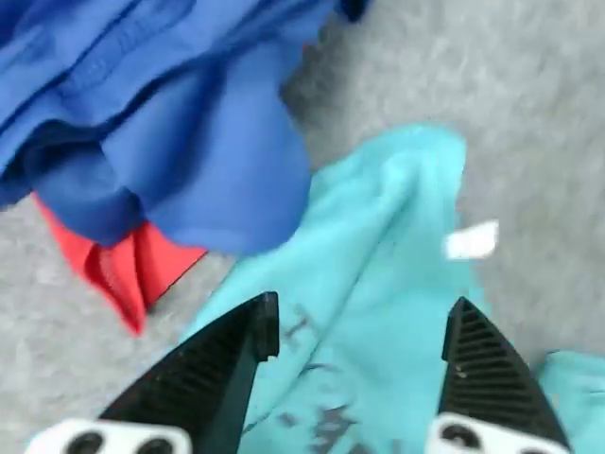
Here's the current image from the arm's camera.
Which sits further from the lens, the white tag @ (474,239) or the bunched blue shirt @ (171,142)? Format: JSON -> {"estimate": "white tag"}
